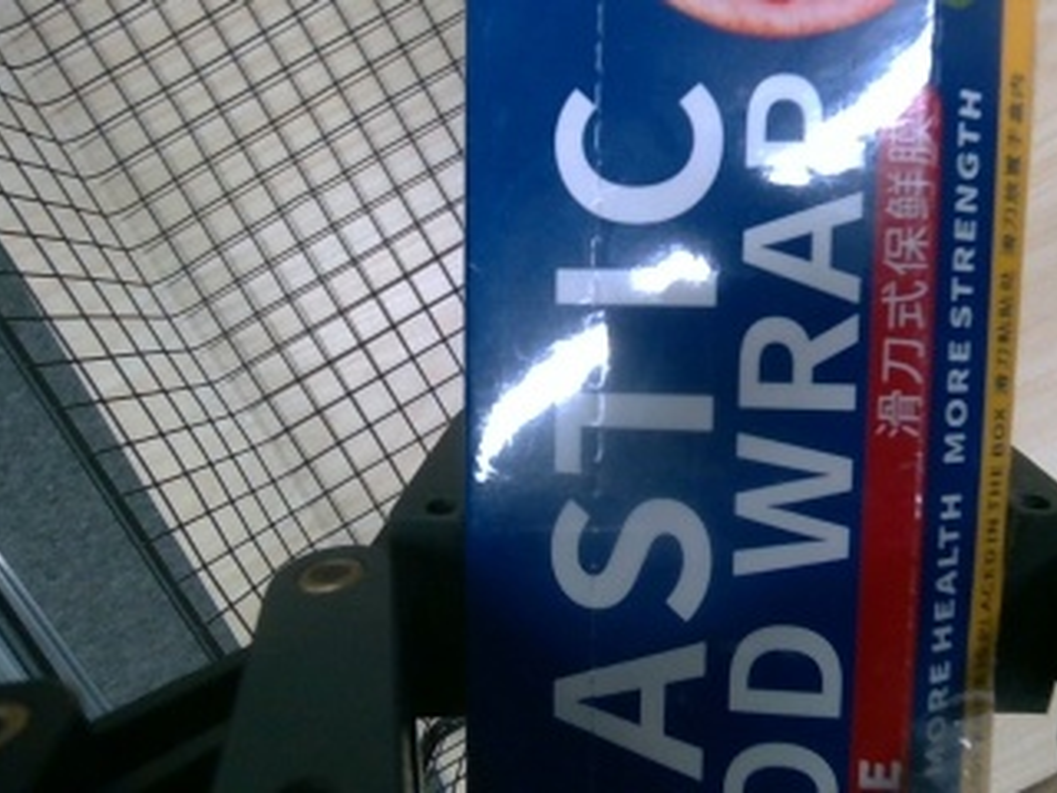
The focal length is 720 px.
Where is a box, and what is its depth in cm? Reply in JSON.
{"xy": [748, 156], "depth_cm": 6.3}
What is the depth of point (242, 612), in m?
0.257
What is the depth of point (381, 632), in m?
0.063
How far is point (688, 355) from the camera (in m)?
0.065
